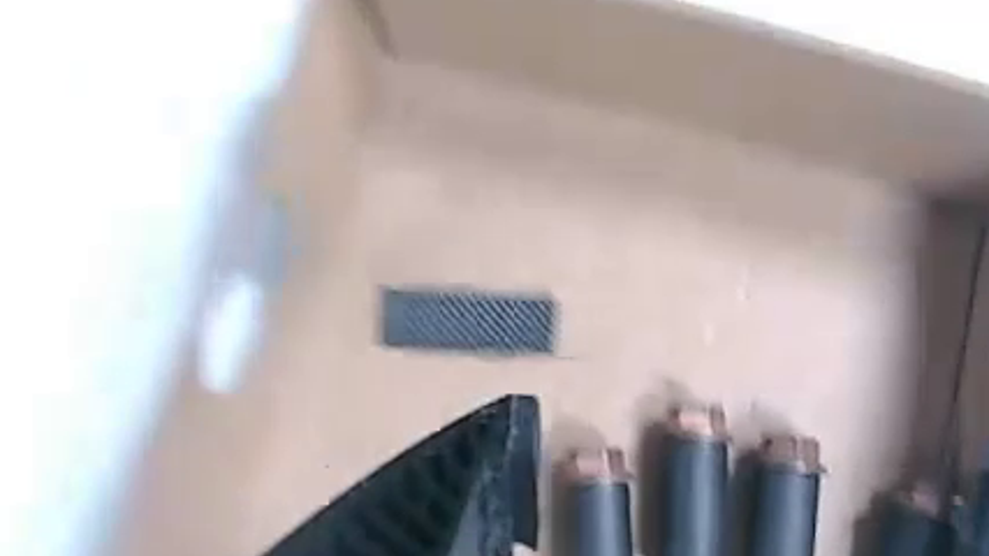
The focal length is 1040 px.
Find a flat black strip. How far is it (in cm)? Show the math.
Location: (471, 320)
Opposite edges: (377, 316), (560, 327)
Apparent span = √((560 - 377)² + (327 - 316)²) = 183 px
Actual span ≈ 5.2 cm
Depth = focal length · actual span / apparent span = 1040 · 5.2 / 183 = 29.6 cm
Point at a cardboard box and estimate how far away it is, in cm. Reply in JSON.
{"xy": [705, 52], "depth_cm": 26.8}
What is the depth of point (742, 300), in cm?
30.0
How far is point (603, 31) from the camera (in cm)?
27.1
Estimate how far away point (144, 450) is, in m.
0.237
